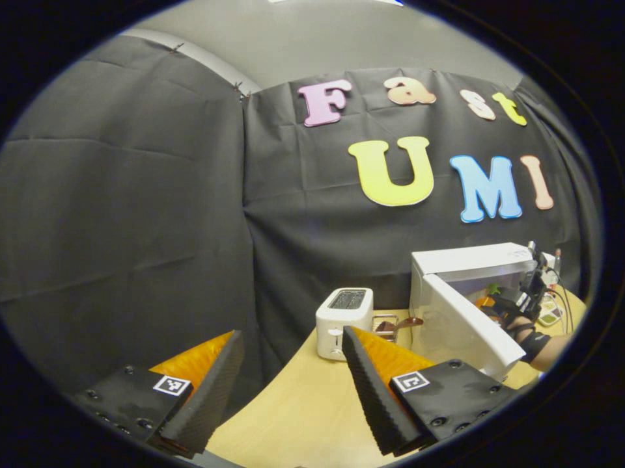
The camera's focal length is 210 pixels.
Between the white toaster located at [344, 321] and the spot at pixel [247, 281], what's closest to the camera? I'd say the white toaster located at [344, 321].
